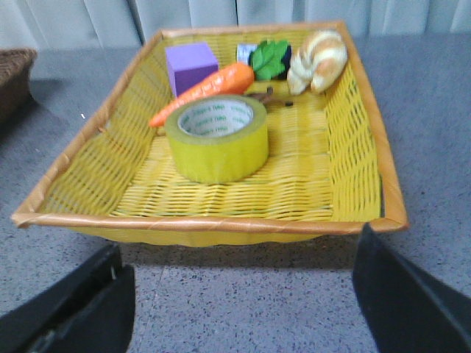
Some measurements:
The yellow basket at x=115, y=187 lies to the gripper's left.
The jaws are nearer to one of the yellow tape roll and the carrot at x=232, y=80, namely the yellow tape roll.
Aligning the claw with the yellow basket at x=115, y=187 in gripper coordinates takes 12.5 cm to the left and 7.7 cm down.
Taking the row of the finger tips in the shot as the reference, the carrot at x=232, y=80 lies above it.
